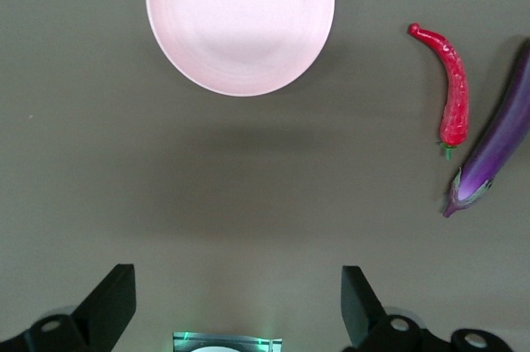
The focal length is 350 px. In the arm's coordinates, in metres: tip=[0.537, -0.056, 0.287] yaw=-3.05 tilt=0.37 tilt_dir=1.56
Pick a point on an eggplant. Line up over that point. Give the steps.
Eggplant: at (525, 100)
Going straight down, the gripper lands at: (260, 92)
Error right in the picture ~ 0.300 m
Error up in the picture ~ -0.010 m
Picture right, in the arm's axes = (cos(yaw), sin(yaw)) = (cos(-3.05), sin(-3.05)) = (-0.996, -0.091)
Picture up, in the arm's axes = (-sin(yaw), cos(yaw)) = (0.091, -0.996)
Move = error right * picture right + error up * picture up = 0.300 * (-0.996, -0.091) + (-0.010) * (0.091, -0.996) = (-0.300, -0.017) m
Goal = tip + move = (0.537, -0.056) + (-0.300, -0.017) = (0.237, -0.073) m
Distance to move = sqrt((-0.300)**2 + (-0.017)**2) = 0.300 m
Lined up to begin with (within 0.02 m)? 0.300 >= 0.02, so no
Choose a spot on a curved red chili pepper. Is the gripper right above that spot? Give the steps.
Curved red chili pepper: at (454, 121)
Going straight down, the gripper lands at: (260, 92)
Error right in the picture ~ 0.231 m
Error up in the picture ~ -0.038 m
Picture right, in the arm's axes = (cos(yaw), sin(yaw)) = (cos(-3.05), sin(-3.05)) = (-0.996, -0.091)
Picture up, in the arm's axes = (-sin(yaw), cos(yaw)) = (0.091, -0.996)
Move = error right * picture right + error up * picture up = 0.231 * (-0.996, -0.091) + (-0.038) * (0.091, -0.996) = (-0.234, 0.017) m
Goal = tip + move = (0.537, -0.056) + (-0.234, 0.017) = (0.303, -0.039) m
Distance to move = sqrt((-0.234)**2 + 0.017**2) = 0.235 m
Lined up (within 0.02 m)? 0.235 >= 0.02, so no
